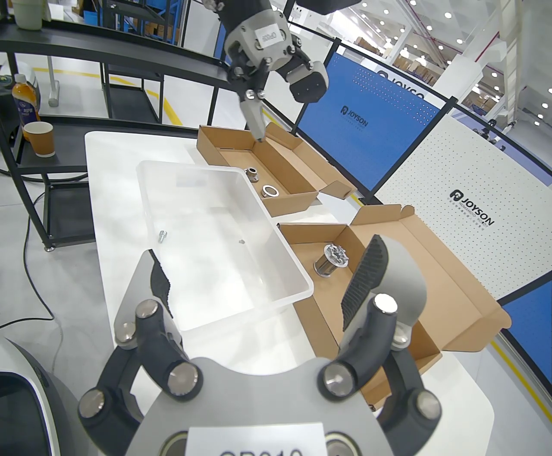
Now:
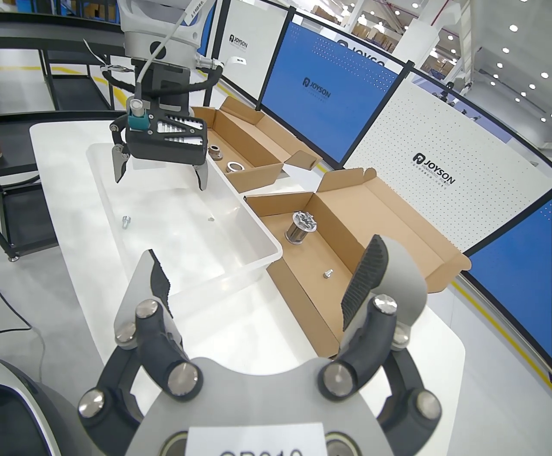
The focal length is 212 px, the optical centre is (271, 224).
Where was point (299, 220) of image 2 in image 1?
[331, 253]
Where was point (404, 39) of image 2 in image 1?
[446, 74]
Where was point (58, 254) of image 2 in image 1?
[91, 250]
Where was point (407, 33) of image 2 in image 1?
[449, 67]
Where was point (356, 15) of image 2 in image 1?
[399, 48]
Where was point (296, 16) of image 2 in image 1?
[339, 47]
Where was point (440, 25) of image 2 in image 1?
[485, 62]
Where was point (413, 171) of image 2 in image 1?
[450, 207]
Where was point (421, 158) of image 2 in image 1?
[459, 195]
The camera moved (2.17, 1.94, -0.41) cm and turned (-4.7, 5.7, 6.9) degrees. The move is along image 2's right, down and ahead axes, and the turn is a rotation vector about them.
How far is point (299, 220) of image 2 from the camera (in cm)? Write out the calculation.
Match in image 1: (331, 253)
Lens distortion: small
Corrected for the turn = (331, 253) rotated by (4.7, -5.7, -6.9) degrees = (310, 229)
Parallax in x = 310 − 299 = 11 px
Pixels from centre = 310 − 271 = 39 px
Depth = (focal length × move right − pixels from centre × move ahead) / parallax = (212 × 2.17 − 39 × (-0.41)) / 11 = (460.04 − (-15.99)) / 11 = 476.03 / 11 = 43.3 cm
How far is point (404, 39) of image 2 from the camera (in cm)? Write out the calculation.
Match in image 1: (446, 74)
Lens distortion: too large to triangulate
Depth by eye ≈ 370.7 cm
